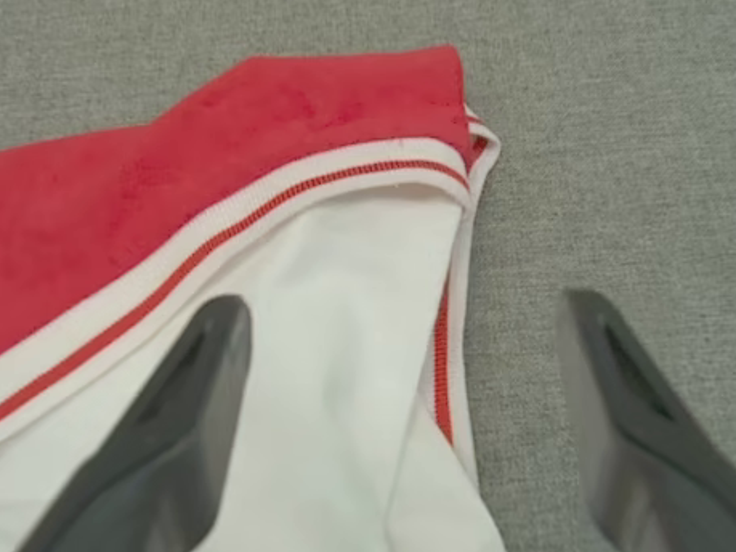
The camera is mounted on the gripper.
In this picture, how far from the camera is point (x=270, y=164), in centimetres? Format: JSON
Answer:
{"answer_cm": 18.5}
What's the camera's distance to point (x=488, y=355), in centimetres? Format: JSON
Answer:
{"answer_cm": 18.7}
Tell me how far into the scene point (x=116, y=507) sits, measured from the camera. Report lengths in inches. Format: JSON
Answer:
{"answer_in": 2.9}
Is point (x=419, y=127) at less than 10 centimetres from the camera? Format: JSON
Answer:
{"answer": false}
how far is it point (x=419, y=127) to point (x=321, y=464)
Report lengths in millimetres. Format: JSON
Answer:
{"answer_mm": 80}
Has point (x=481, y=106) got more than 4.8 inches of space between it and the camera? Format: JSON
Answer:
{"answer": true}
